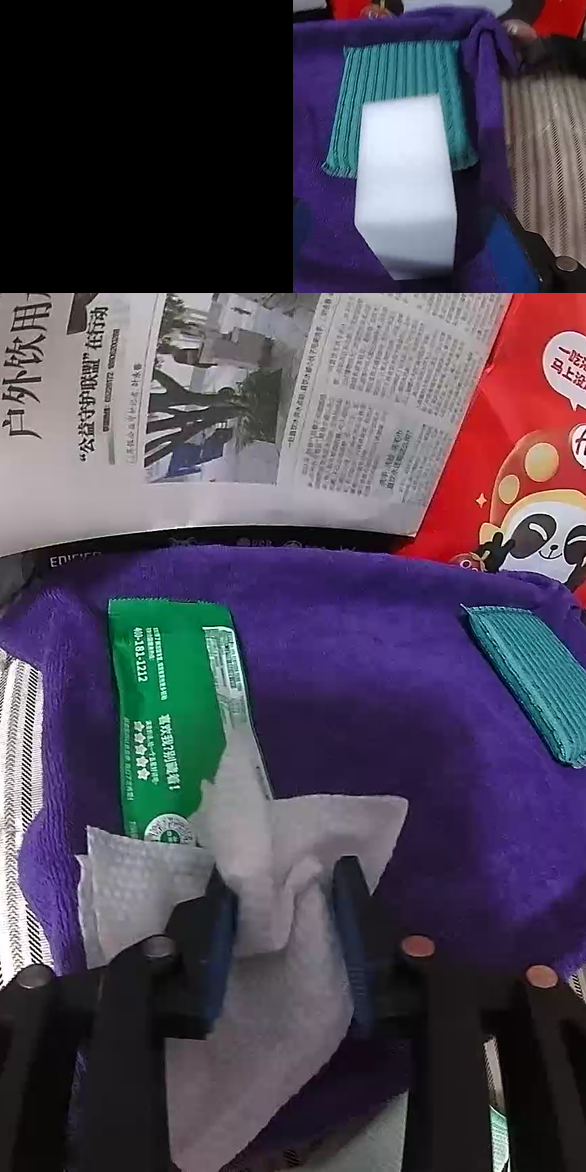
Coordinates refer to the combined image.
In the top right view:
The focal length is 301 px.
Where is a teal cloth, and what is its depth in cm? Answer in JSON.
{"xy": [395, 73], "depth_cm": 21.6}
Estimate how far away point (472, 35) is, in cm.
21.4
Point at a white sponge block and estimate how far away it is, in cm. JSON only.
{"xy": [407, 176], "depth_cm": 9.0}
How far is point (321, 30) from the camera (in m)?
0.249
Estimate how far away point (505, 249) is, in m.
0.087
